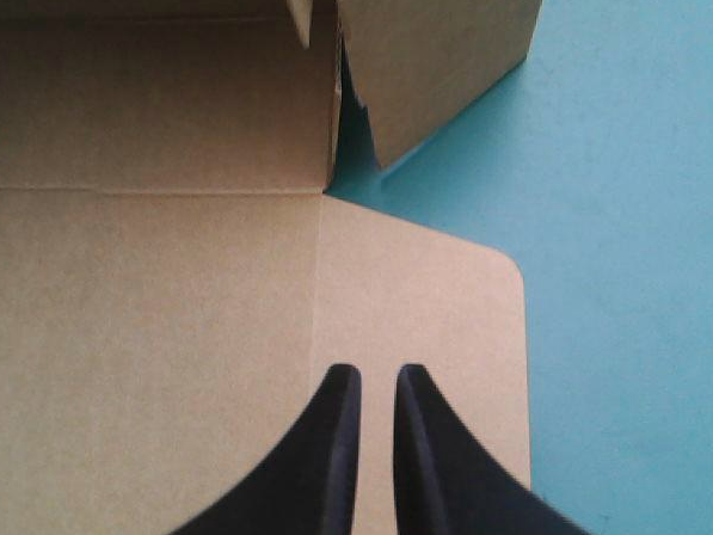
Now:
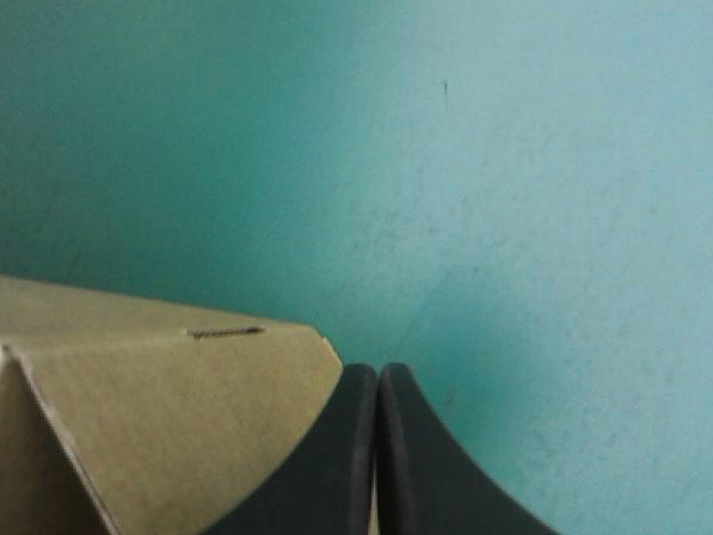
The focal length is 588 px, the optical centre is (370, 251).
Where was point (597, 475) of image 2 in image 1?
[591, 79]
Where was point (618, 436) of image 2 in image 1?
[602, 48]
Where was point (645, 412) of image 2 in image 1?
[619, 27]
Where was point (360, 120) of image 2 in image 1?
out of view
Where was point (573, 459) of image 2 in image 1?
[570, 71]
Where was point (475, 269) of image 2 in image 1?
out of view
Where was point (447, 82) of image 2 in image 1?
out of view
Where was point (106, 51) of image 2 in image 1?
out of view
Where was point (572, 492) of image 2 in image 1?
[574, 95]
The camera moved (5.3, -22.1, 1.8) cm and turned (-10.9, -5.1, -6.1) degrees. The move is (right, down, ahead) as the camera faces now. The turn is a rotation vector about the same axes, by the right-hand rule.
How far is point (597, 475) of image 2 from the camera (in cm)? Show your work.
In image 1: (591, 79)
Lens distortion: small
With the camera's turn undone = (591, 79) rotated by (10.9, 5.1, 6.1) degrees = (699, -30)
Disparity in y = -30 - 475 = -505 px
Pixels from centre = -30 - 251 = -281 px
Depth = (focal length · move down - pixels from centre · move ahead) / disparity = (588 · (-22.1) - (-281) · 1.8) / (-505) = (-12994.8 - (-505.8)) / (-505) = -12489 / (-505) = 24.7 cm
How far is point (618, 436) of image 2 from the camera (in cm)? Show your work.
In image 1: (602, 48)
Lens distortion: small
With the camera's turn undone = (602, 48) rotated by (10.9, 5.1, 6.1) degrees = (719, -67)
Disparity in y = -67 - 436 = -503 px
Pixels from centre = -67 - 251 = -318 px
Depth = (focal length · move down - pixels from centre · move ahead) / disparity = (588 · (-22.1) - (-318) · 1.8) / (-503) = (-12994.8 - (-572.4)) / (-503) = -12422.4 / (-503) = 24.7 cm
